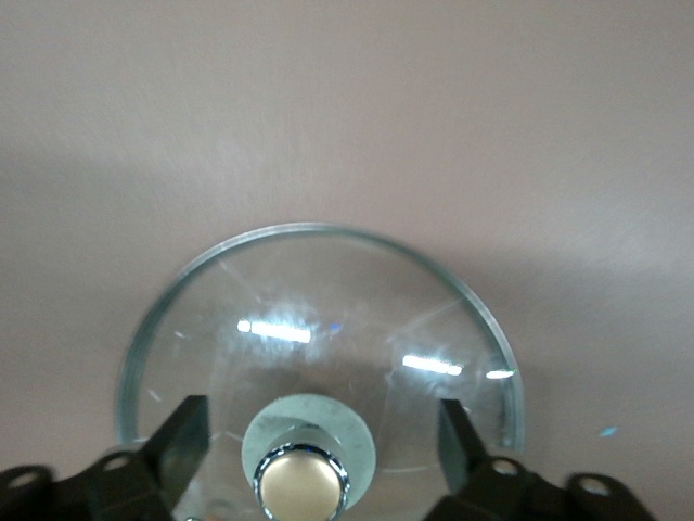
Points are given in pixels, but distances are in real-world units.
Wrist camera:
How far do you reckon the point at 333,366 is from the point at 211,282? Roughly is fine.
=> about 9cm
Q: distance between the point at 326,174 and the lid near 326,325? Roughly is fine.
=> about 9cm
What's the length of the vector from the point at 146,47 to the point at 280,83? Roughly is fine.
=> about 8cm
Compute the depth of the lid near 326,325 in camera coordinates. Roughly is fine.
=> about 24cm
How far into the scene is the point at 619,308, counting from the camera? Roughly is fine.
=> about 24cm
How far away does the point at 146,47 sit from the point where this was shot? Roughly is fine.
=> about 23cm
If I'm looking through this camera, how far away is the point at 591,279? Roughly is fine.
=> about 24cm
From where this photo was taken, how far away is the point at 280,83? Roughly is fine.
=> about 23cm
